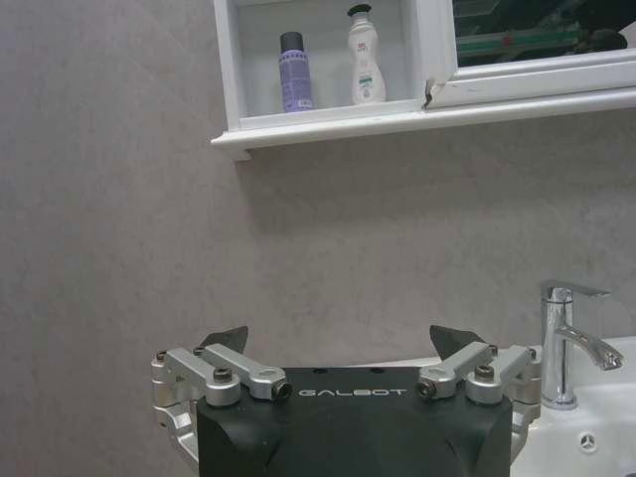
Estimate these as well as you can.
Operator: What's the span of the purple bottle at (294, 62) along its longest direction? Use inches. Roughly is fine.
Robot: roughly 4 inches
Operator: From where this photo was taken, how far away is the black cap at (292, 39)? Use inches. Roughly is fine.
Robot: roughly 22 inches
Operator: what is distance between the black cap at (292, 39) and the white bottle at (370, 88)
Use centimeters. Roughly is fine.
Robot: roughly 13 centimeters
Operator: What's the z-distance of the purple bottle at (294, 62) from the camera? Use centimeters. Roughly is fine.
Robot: roughly 56 centimeters
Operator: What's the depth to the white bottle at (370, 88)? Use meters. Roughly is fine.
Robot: roughly 0.56 meters
